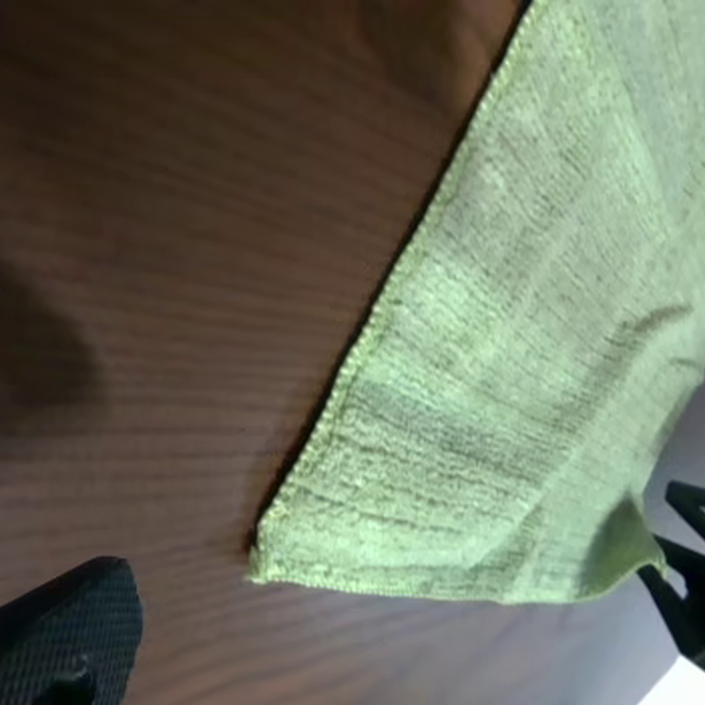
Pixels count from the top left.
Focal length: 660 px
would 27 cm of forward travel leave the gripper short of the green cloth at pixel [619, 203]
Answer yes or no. No.
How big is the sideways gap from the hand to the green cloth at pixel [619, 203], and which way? 7.4 cm to the right or so.
